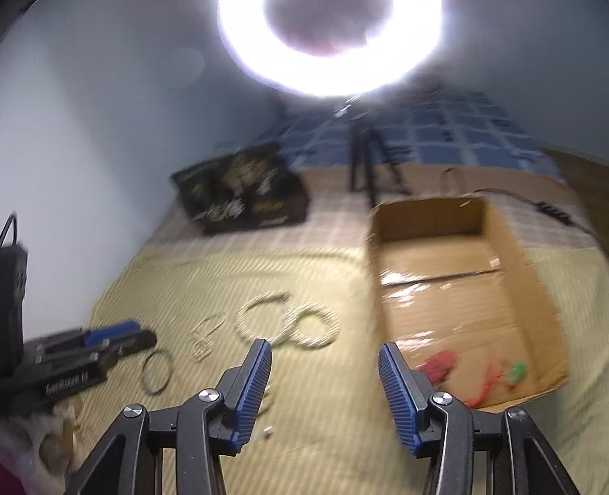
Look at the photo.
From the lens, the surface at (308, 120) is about 1002 mm away.
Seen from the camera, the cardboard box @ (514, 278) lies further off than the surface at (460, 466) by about 197 mm.
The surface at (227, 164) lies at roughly 416 mm from the camera.
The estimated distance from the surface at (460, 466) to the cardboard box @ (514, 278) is 284 mm.
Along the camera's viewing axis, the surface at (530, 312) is 196 mm out.
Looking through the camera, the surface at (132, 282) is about 481 mm away.
